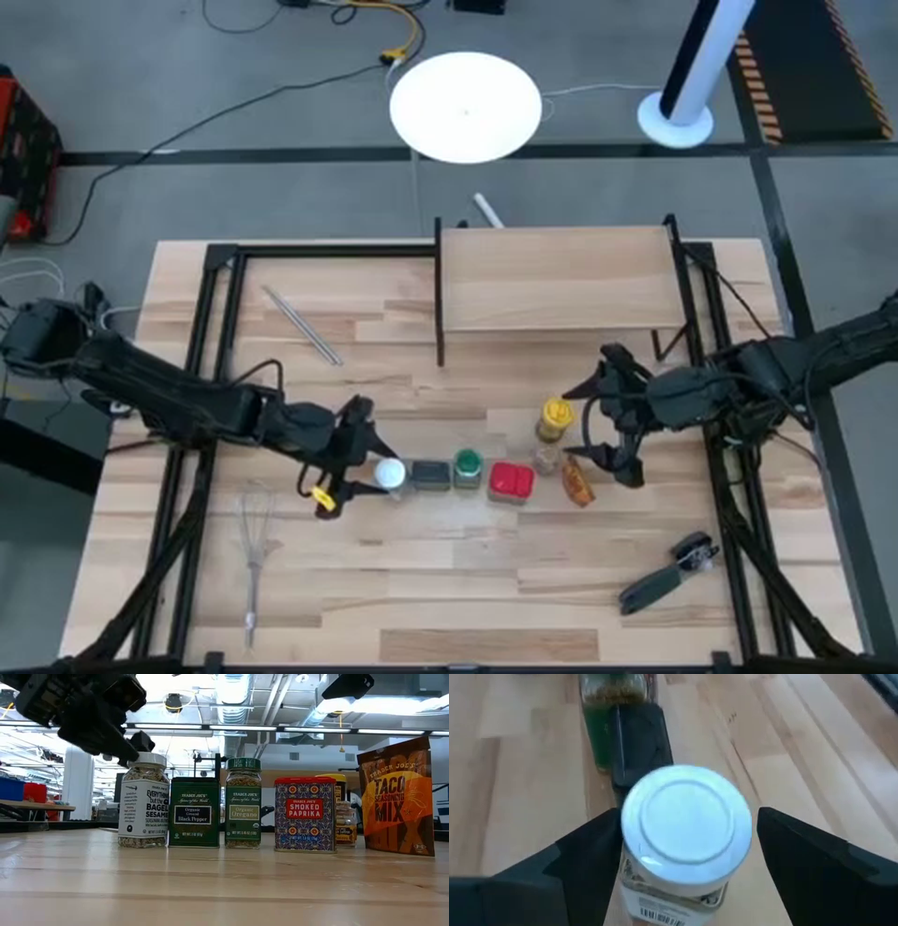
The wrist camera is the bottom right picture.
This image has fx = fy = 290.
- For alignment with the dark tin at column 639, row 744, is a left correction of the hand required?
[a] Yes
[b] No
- [a]
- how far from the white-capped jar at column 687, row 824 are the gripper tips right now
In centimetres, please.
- 1.5 cm.
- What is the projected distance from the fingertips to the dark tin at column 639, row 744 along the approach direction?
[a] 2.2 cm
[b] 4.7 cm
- [b]
